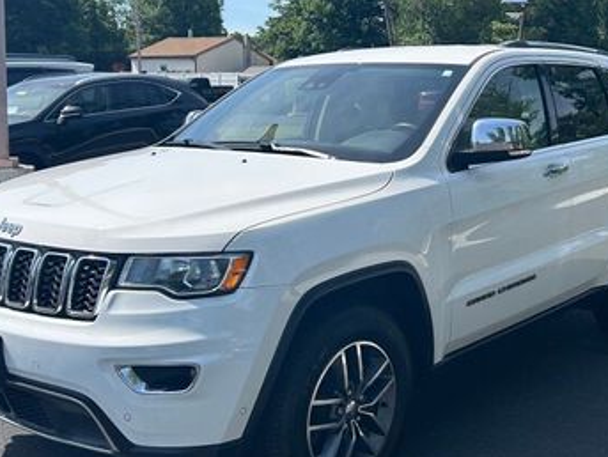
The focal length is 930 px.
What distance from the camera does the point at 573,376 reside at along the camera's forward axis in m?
5.31

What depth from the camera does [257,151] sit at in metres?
4.43

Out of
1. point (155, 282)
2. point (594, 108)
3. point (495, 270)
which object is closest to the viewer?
point (155, 282)

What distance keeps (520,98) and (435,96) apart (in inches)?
26.9

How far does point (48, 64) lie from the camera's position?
14715mm

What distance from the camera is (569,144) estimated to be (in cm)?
506

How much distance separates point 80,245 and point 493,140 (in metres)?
1.83

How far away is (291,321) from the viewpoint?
331 centimetres

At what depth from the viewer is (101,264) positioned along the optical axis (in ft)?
10.7

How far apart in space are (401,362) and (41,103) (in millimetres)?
8206

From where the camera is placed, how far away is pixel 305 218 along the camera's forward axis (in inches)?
135

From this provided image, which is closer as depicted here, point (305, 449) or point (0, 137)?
point (305, 449)

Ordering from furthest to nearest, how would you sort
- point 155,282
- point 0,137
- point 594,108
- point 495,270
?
point 0,137 > point 594,108 > point 495,270 > point 155,282

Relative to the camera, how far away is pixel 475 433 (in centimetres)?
451

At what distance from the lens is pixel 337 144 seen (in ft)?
14.0

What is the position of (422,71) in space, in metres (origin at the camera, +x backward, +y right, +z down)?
(-4.57, 0.59, -0.78)

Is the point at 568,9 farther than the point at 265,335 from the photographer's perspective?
Yes

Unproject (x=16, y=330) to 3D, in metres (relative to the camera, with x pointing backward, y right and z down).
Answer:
(-3.38, -1.03, 0.37)

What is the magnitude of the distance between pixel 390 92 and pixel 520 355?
2.12 metres

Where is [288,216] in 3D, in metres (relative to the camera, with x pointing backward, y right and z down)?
(-3.39, -0.06, -0.04)

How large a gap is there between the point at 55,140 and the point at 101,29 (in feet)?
230

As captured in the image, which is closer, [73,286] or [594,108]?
[73,286]

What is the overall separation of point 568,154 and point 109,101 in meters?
7.63
